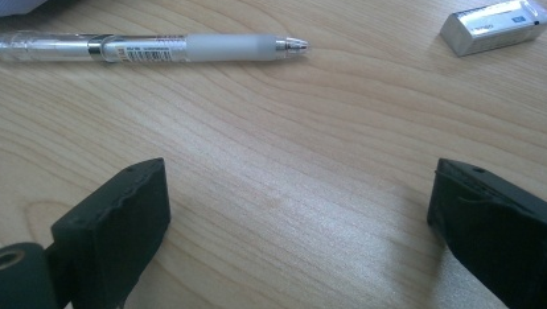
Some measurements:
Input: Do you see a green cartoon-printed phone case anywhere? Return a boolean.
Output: false
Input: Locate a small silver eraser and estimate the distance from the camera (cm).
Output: column 496, row 27, 12.6 centimetres
